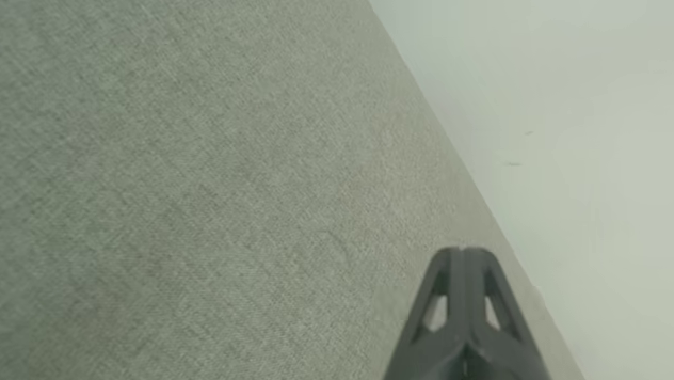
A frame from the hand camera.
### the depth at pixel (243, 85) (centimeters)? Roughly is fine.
25 cm or so.

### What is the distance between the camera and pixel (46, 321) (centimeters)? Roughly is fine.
15 cm or so.

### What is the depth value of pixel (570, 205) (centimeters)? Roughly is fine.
About 64 cm.

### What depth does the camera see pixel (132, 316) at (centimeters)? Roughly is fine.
About 17 cm.

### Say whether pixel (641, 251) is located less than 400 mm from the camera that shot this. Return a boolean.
false

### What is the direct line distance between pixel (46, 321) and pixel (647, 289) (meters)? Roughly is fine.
The distance is about 0.75 m.

